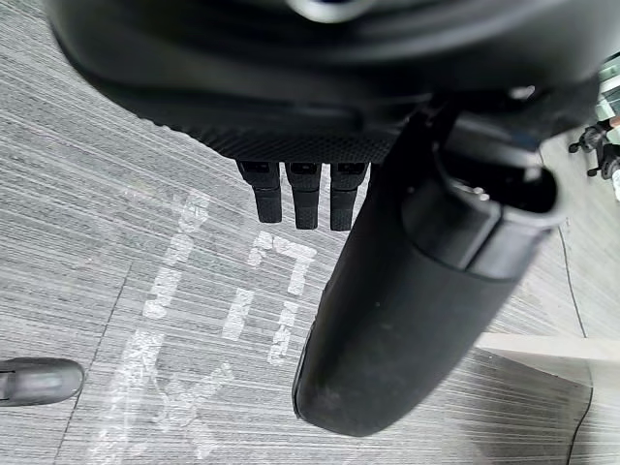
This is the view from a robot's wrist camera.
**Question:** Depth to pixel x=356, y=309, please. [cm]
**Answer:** About 5.3 cm.

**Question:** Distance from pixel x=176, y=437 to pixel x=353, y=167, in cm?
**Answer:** About 64.1 cm.

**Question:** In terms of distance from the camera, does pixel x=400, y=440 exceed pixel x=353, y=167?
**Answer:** Yes.

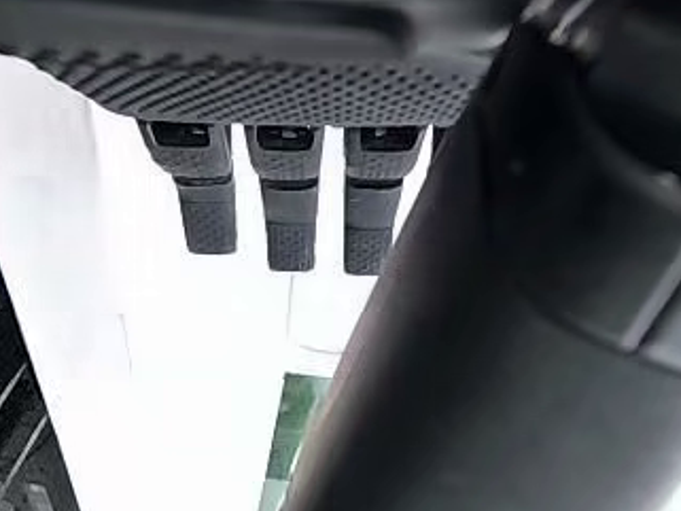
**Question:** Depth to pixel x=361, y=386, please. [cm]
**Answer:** About 6.7 cm.

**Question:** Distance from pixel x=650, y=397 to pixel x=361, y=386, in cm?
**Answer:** About 2.8 cm.

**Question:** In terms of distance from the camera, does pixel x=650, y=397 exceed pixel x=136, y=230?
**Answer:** No.

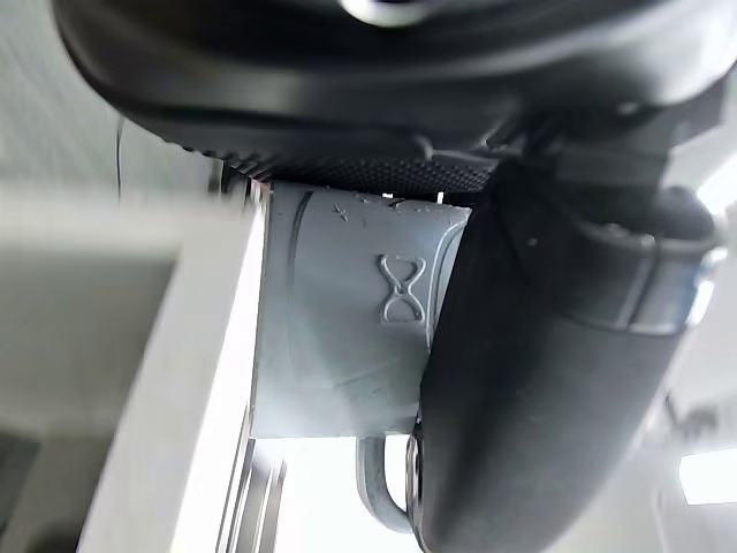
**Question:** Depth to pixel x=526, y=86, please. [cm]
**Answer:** About 4.1 cm.

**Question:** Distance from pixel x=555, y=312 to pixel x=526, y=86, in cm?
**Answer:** About 2.8 cm.

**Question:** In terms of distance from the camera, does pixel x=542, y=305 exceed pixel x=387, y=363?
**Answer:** No.

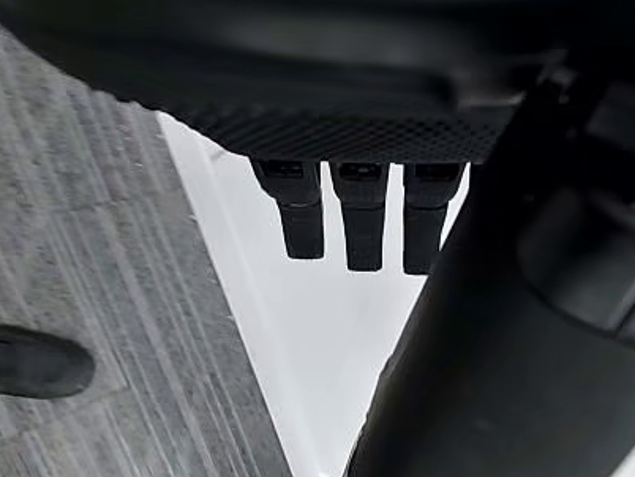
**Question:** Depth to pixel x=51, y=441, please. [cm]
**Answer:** About 55.8 cm.

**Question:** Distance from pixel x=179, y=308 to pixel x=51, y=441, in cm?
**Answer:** About 20.2 cm.

